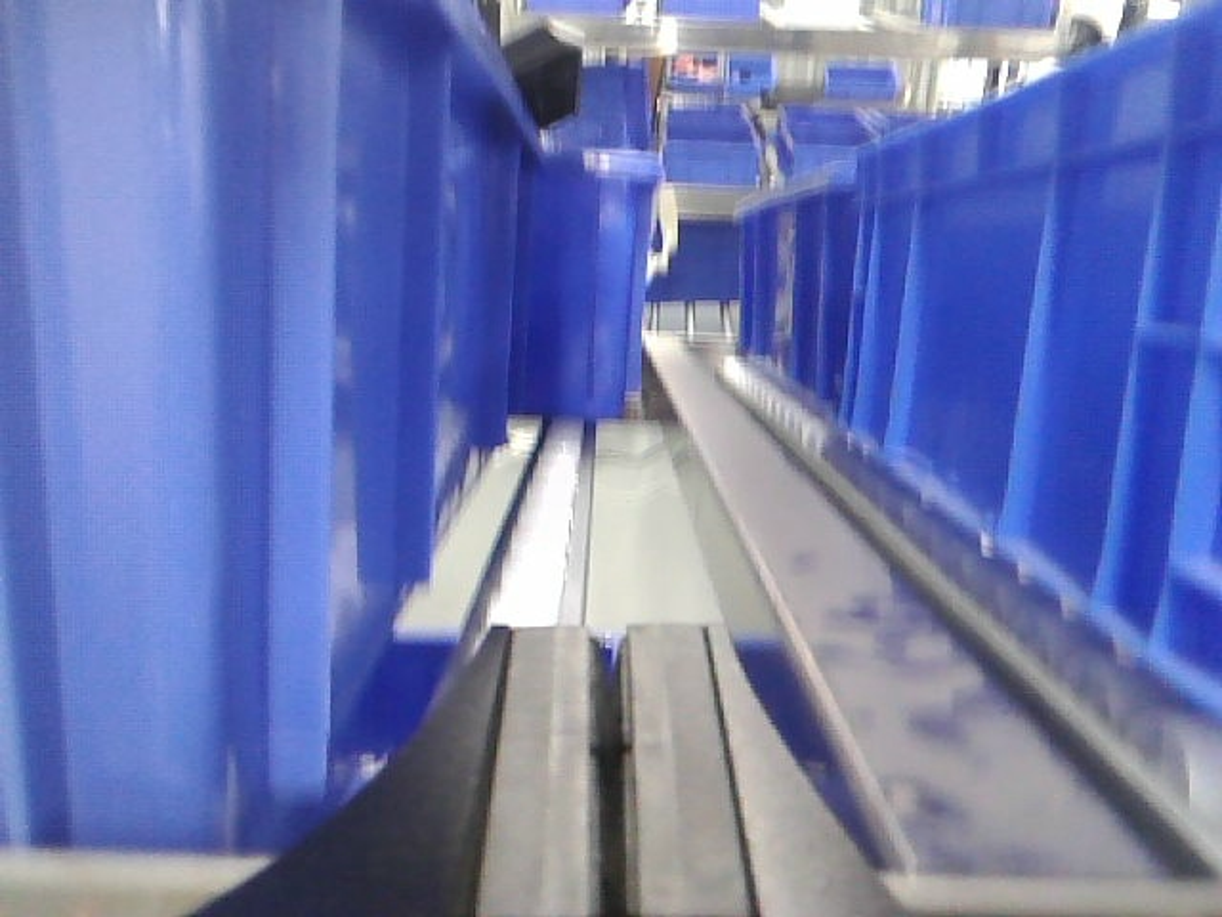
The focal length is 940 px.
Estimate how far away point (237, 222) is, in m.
0.165
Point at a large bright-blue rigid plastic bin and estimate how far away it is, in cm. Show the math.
Position in the image: (587, 214)
Opposite edges: (571, 415), (595, 149)
Size in the image = sqrt((595 - 571)^2 + (415 - 149)^2) = 267 px
Physical size: about 18.2 cm
Depth = focal length * physical size / size in the image = 940 * 18.2 / 267 = 64.1 cm
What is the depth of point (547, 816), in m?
0.075
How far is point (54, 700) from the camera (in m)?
0.168
